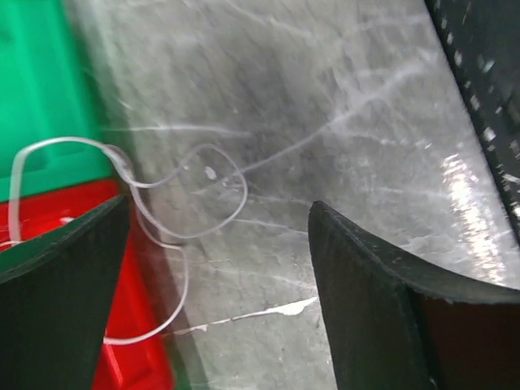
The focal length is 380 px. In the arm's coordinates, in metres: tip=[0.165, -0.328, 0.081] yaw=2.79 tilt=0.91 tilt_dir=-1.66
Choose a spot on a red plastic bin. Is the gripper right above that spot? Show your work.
Red plastic bin: pixel (136, 369)
Where the gripper would land: (260, 194)
Offset right in the image ≈ -0.055 m
Offset up in the image ≈ -0.089 m
Image right, in the arm's axes = (cos(yaw), sin(yaw)) = (cos(2.79), sin(2.79)) = (-0.939, 0.344)
Image up, in the arm's axes = (-sin(yaw), cos(yaw)) = (-0.344, -0.939)
Move = offset right × image right + offset up × image up = -0.055 × (-0.939, 0.344) + (-0.089) × (-0.344, -0.939) = (0.082, 0.065) m
Target = tip + move = (0.165, -0.328) + (0.082, 0.065) = (0.247, -0.263) m
Distance to move = √(0.082² + 0.065²) = 0.105 m
Lined up (within 0.02 m)? 0.105 ≥ 0.02, so no
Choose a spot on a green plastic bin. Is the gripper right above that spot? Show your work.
Green plastic bin: pixel (6, 89)
Where the gripper would land: (260, 194)
Offset right in the image ≈ -0.178 m
Offset up in the image ≈ 0.065 m
Image right, in the arm's axes = (cos(yaw), sin(yaw)) = (cos(2.79), sin(2.79)) = (-0.939, 0.344)
Image up, in the arm's axes = (-sin(yaw), cos(yaw)) = (-0.344, -0.939)
Move = offset right × image right + offset up × image up = -0.178 × (-0.939, 0.344) + 0.065 × (-0.344, -0.939) = (0.145, -0.122) m
Target = tip + move = (0.165, -0.328) + (0.145, -0.122) = (0.310, -0.450) m
Distance to move = √(0.145² + (-0.122)²) = 0.189 m
Lined up (within 0.02 m)? 0.189 ≥ 0.02, so no
